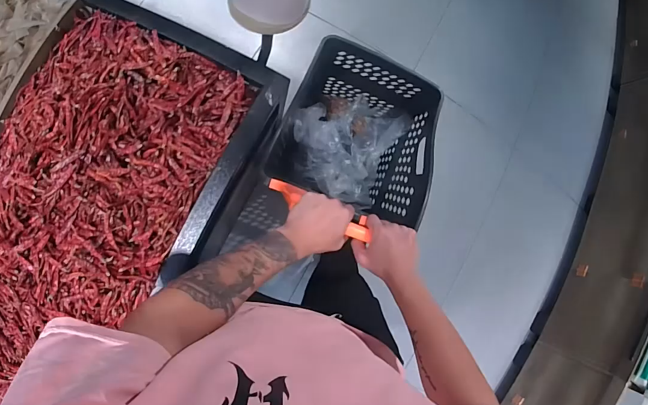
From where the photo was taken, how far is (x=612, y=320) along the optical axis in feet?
3.86

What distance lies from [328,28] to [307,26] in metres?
0.10

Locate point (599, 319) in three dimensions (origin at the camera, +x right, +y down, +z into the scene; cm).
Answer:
(126.8, 52.0, 127.7)

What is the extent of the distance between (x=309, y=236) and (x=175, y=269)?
204mm

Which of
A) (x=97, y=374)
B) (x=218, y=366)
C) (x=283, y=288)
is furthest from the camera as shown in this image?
(x=283, y=288)

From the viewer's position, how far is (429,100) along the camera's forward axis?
1012 millimetres

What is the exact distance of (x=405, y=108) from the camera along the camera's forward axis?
1150 millimetres

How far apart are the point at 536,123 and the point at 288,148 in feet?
4.41

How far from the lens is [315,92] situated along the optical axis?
49.12 inches

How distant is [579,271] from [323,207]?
1624mm

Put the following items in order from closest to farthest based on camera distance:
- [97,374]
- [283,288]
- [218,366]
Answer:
[97,374] → [218,366] → [283,288]

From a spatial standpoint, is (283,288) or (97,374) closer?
(97,374)

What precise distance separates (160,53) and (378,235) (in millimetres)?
449

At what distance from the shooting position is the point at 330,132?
45.69 inches

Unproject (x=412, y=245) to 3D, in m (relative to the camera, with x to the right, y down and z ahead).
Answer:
(0.139, 0.067, 0.568)

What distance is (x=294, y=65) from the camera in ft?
4.90

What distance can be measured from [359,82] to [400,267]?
0.81 m

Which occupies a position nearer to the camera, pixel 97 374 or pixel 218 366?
pixel 97 374

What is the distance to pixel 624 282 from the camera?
120.1 cm

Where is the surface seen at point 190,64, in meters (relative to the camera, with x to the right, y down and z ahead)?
(-0.209, -0.219, 0.524)

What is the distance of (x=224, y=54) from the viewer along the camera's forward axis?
1.709ft

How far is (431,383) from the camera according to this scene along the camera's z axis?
0.42 m
